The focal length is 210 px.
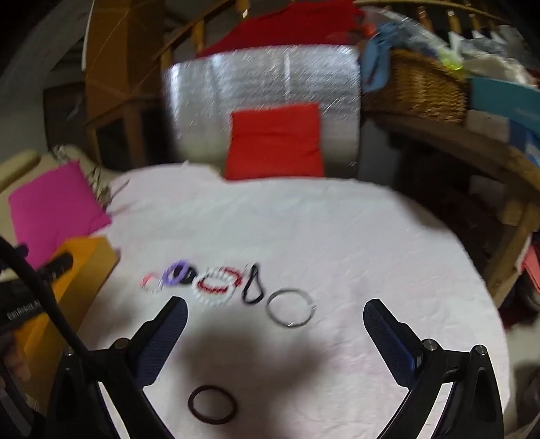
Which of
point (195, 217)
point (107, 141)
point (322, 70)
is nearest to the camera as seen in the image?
point (195, 217)

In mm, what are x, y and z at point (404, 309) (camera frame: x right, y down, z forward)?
(196, 126, 244)

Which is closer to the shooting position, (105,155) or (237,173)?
(237,173)

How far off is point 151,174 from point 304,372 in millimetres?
821

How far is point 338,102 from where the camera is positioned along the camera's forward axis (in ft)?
2.768

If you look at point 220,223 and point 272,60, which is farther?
point 272,60

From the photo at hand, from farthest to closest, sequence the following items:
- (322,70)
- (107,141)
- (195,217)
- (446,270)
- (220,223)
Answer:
(107,141) > (322,70) > (195,217) > (220,223) > (446,270)

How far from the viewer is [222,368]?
19.8 cm

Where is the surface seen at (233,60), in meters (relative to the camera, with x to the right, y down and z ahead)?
(-0.174, -0.769, 0.803)

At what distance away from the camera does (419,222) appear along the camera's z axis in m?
0.442

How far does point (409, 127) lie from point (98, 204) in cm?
107.6

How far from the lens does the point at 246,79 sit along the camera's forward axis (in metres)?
0.855

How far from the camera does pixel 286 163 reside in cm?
82.3

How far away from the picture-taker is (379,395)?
146 millimetres

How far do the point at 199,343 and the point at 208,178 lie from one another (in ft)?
1.911

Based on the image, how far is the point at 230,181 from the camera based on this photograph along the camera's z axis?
0.841 meters

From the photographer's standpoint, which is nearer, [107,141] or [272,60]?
[272,60]

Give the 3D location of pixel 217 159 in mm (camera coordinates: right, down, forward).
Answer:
(-288, -332, 1108)

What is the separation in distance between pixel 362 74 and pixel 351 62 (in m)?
0.077

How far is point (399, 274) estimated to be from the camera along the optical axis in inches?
11.99

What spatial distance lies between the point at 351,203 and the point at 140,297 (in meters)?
0.537

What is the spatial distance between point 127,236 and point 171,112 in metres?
0.819

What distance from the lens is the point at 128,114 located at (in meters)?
0.795
